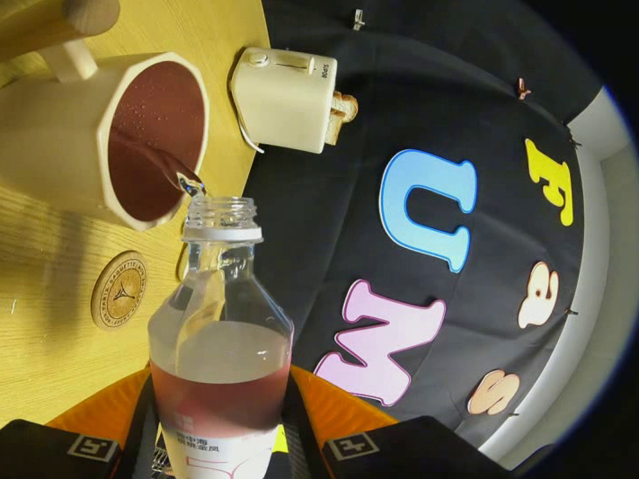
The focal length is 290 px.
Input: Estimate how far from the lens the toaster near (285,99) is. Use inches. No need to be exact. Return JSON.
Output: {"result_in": 15}
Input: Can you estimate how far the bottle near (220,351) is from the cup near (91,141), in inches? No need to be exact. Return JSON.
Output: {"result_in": 3}
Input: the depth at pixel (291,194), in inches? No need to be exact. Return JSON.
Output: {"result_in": 27}
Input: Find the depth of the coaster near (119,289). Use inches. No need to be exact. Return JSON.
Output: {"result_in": 9}
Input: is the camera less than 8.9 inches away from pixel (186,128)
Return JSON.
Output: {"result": true}
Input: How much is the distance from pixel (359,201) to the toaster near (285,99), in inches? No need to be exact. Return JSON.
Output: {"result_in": 15}
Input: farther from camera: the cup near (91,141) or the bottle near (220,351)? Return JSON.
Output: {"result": "bottle"}
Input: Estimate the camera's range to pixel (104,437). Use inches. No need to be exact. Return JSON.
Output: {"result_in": 2}
